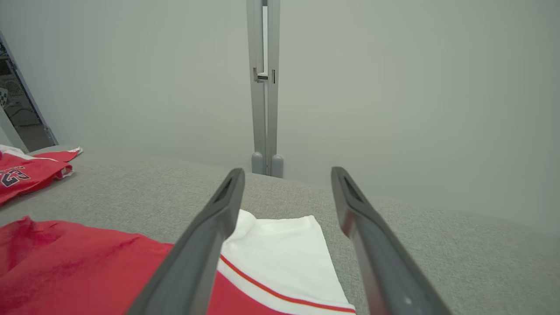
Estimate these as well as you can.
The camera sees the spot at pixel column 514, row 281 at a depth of 230 mm.
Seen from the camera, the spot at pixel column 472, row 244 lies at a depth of 277 mm.
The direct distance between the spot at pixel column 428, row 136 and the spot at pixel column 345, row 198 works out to 595 mm.
